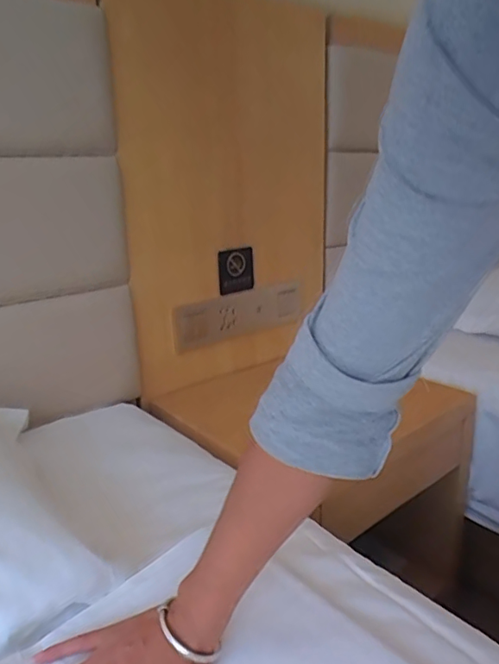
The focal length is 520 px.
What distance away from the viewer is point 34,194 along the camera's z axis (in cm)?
87.7

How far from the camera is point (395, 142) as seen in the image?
26.4cm

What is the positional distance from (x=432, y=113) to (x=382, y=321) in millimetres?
117

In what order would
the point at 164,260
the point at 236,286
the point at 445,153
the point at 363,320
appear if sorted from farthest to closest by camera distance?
the point at 236,286
the point at 164,260
the point at 363,320
the point at 445,153

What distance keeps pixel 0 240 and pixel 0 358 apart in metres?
0.23

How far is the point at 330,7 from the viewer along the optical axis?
1215mm

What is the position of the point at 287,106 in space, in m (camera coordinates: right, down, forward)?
(0.087, -0.514, 1.189)

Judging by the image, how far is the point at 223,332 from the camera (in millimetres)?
1144

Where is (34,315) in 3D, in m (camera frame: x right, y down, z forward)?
(-0.358, -0.028, 0.868)

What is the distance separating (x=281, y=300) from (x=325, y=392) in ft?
2.91

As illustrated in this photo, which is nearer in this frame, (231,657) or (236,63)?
(231,657)

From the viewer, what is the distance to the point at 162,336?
1.06m

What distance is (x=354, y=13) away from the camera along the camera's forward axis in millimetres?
1263

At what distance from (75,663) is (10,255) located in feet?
2.52

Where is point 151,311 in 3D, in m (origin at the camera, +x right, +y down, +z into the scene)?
(-0.193, -0.040, 1.028)

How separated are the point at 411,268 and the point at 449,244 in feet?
0.08

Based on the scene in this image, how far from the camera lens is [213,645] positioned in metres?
0.43

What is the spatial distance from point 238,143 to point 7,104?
0.50 m

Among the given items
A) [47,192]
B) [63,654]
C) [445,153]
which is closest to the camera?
[445,153]

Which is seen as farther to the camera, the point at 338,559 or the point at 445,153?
the point at 338,559

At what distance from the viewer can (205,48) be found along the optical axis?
1042 millimetres

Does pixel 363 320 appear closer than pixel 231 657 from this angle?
Yes

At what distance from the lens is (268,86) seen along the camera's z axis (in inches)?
45.50
